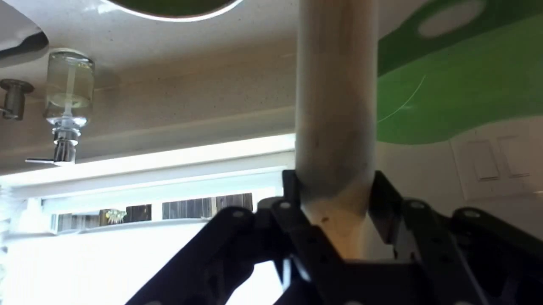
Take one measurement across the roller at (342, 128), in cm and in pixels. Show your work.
Real size ≈ 3.7 cm
Edges: (295, 128), (375, 129)
Size in the image = sqrt((375 - 295)^2 + (129 - 128)^2) = 80 px
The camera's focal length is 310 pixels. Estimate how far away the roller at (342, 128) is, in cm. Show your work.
Distance from the camera = focal length * real size / size in the image = 310 * 3.7 / 80 = 14.3 cm
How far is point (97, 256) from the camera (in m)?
0.65
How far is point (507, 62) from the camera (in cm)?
22.7
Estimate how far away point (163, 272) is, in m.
0.09
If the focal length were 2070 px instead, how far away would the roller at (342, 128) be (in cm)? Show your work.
Distance from the camera = focal length * real size / size in the image = 2070 * 3.7 / 80 = 95.7 cm
